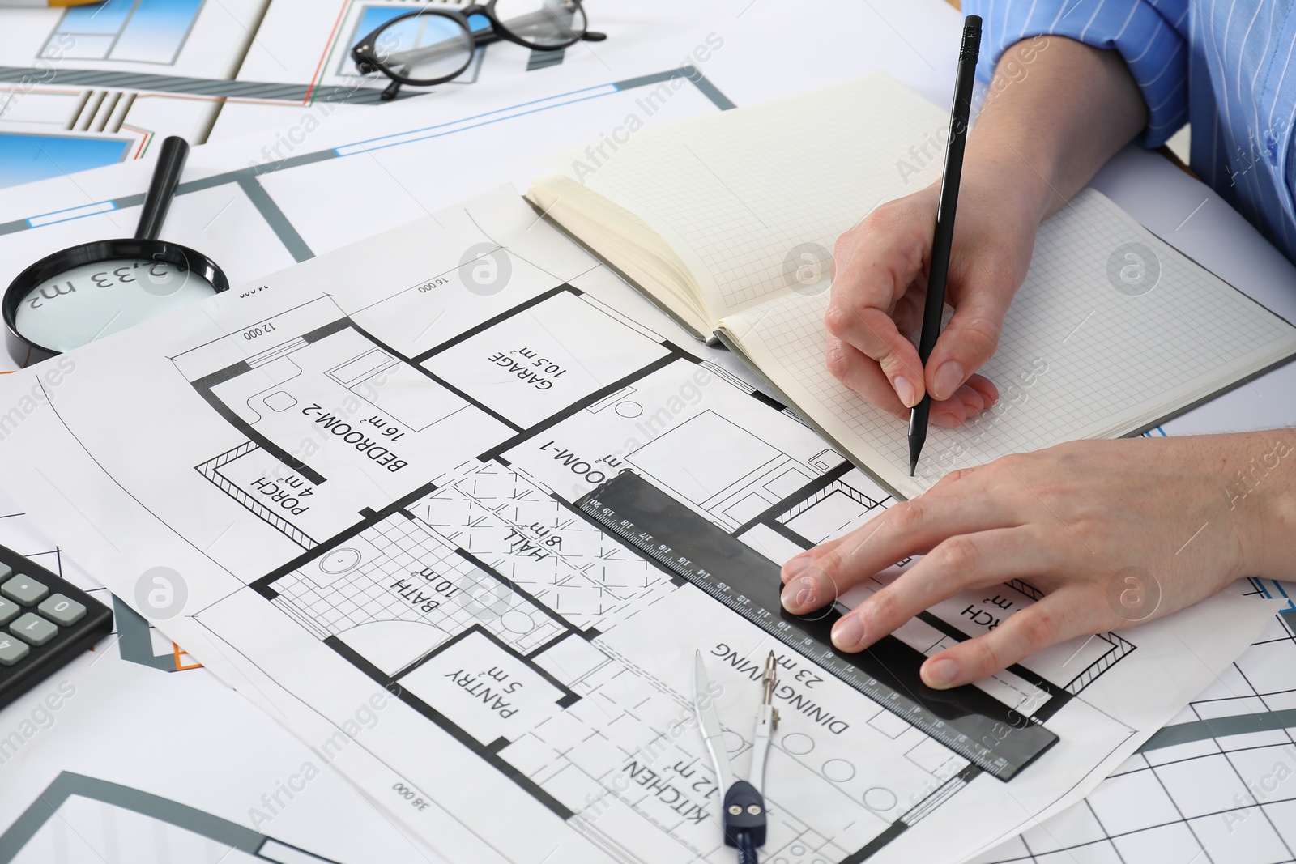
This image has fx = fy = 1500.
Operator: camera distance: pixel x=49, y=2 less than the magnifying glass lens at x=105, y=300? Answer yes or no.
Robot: No.
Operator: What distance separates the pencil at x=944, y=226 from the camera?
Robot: ~53 centimeters.
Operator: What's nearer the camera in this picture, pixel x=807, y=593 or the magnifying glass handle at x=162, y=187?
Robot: Pixel x=807, y=593.
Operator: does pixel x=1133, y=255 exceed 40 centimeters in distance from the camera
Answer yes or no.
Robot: Yes.
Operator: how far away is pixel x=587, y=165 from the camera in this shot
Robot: ~61 centimeters.
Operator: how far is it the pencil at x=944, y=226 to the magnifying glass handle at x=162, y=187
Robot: ~31 centimeters.
